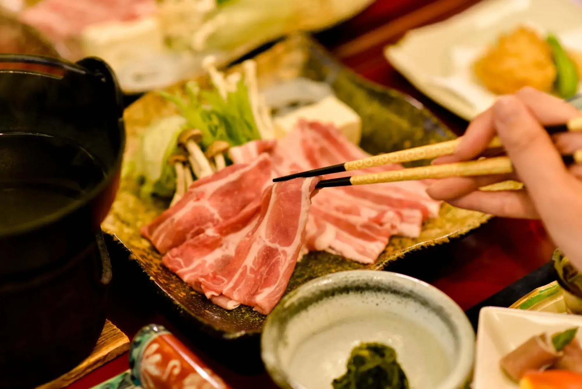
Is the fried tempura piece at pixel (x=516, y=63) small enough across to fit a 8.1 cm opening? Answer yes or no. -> Yes.
